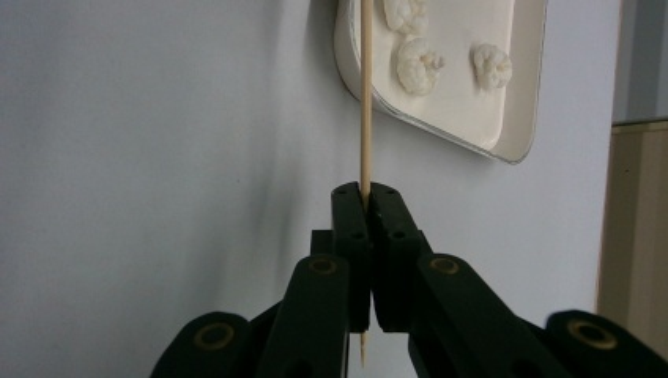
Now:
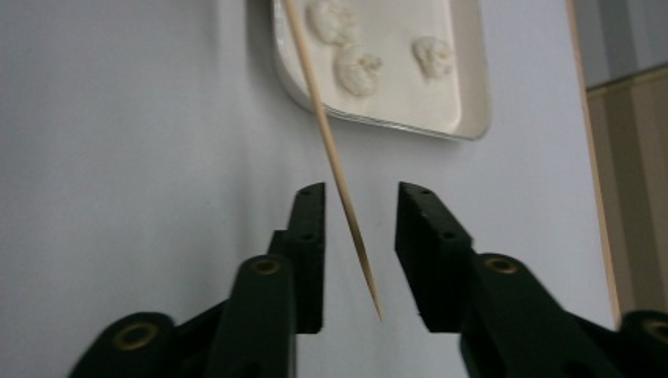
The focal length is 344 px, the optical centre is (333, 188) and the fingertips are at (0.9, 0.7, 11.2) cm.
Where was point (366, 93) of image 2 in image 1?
[419, 93]
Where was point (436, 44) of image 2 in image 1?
[498, 54]
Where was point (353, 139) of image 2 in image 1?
[395, 138]
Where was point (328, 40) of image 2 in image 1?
[393, 26]
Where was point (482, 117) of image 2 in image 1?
[521, 140]
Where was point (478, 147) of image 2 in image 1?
[510, 170]
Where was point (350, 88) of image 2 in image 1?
[404, 85]
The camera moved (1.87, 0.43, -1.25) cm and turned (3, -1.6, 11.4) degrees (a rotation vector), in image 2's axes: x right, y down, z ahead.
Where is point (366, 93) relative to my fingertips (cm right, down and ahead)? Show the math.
In image 1: (419, 93)
Lens distortion: small
With the camera's turn undone = (419, 93) rotated by (-3, 1.6, -11.4) degrees = (409, 96)
Parallax in x = 409 - 366 = 43 px
Pixels from centre = 409 - 333 = 76 px
Depth = (focal length * move right - pixels from centre * move ahead) / parallax = (344 * 1.87 - 76 * (-1.25)) / 43 = (643.28 - (-95)) / 43 = 738.28 / 43 = 17.2 cm
Right of the camera = (x - centre x) * depth / focal length = (366 - 333) * 17.2 / 344 = 1.7 cm
Down from the camera = (y - centre y) * depth / focal length = (93 - 188) * 17.2 / 344 = -4.8 cm
Offset = (right, down, depth) - fingertips = (1.7, -4.8, 17.2) - (0.9, 0.7, 11.2) = (0.8, -5.5, 6.0) cm
Between the fingers? no
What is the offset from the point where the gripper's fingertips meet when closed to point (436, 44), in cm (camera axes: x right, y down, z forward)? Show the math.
In image 1: (498, 54)
Lens distortion: small
With the camera's turn undone = (498, 54) rotated by (-3, 1.6, -11.4) degrees = (478, 42)
Parallax in x = 478 - 436 = 42 px
Pixels from centre = 478 - 333 = 145 px
Depth = (focal length * move right - pixels from centre * move ahead) / parallax = (344 * 1.87 - 145 * (-1.25)) / 42 = (643.28 - (-181.25)) / 42 = 824.53 / 42 = 19.6 cm
Right of the camera ~ 6.0 cm
Down from the camera ~ -8.3 cm
Offset = (right, down, depth) - fingertips = (6.0, -8.3, 19.6) - (0.9, 0.7, 11.2) = (5.1, -9.0, 8.4) cm
Between the fingers? no
